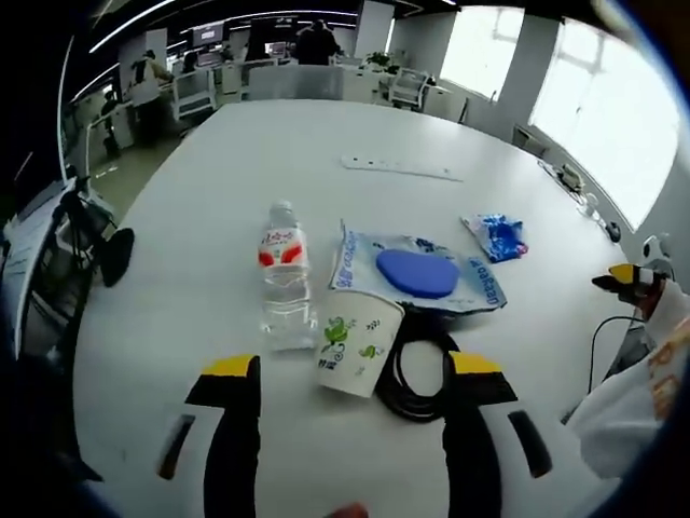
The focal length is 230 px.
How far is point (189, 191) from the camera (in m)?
0.331
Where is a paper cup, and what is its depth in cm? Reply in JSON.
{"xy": [357, 342], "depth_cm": 16.5}
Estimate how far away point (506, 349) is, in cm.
23.3
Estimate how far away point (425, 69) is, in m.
3.434
